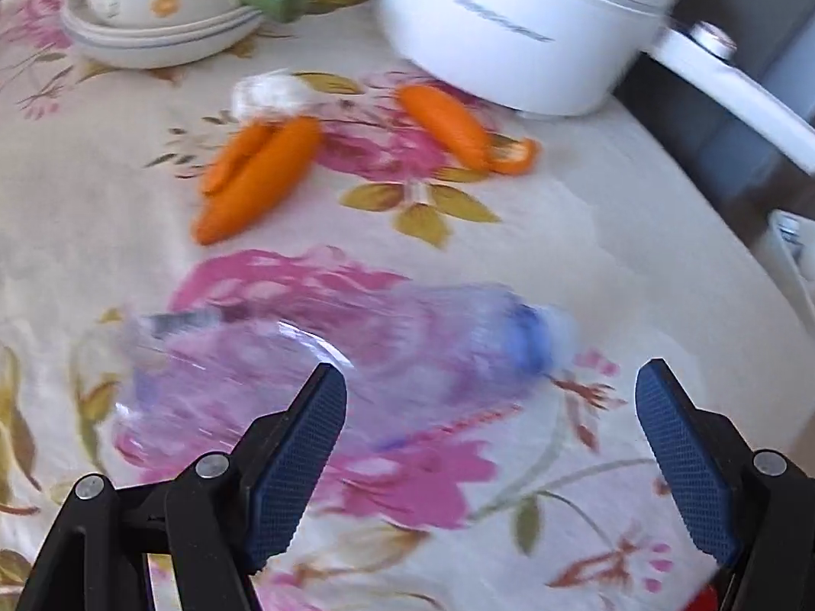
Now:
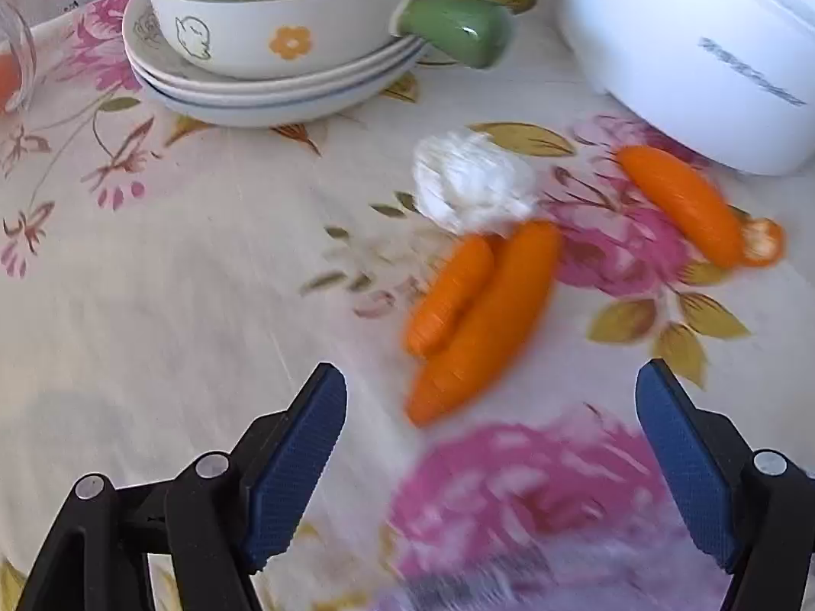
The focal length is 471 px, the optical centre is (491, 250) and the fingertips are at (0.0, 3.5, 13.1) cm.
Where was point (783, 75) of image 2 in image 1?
[527, 17]
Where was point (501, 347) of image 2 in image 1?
[266, 197]
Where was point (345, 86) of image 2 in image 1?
[196, 37]
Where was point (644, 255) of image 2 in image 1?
[403, 158]
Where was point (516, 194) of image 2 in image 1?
[292, 98]
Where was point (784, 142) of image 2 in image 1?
[546, 80]
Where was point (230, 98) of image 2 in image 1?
[122, 40]
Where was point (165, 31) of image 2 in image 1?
out of view
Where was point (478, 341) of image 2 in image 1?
[246, 188]
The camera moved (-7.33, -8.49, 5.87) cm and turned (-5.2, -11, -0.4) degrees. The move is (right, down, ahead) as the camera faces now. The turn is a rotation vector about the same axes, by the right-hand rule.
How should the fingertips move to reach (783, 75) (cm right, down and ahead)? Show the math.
Match in image 1: (527, 17)
Lens distortion: too large to triangulate
Estimated depth ≈ 19.1 cm
Right of the camera ≈ 14.6 cm
Down from the camera ≈ -8.8 cm
Offset = (right, down, depth) - fingertips = (14.6, -8.8, 19.1) - (0.0, 3.5, 13.1) = (14.6, -12.3, 6.0) cm
Between the fingers? no
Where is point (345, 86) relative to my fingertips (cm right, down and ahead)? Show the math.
Match in image 1: (196, 37)
Lens distortion: too large to triangulate
Estimated depth ≈ 19.0 cm
Right of the camera ≈ -6.4 cm
Down from the camera ≈ -7.1 cm
Offset = (right, down, depth) - fingertips = (-6.4, -7.1, 19.0) - (0.0, 3.5, 13.1) = (-6.4, -10.6, 5.9) cm
Between the fingers? no
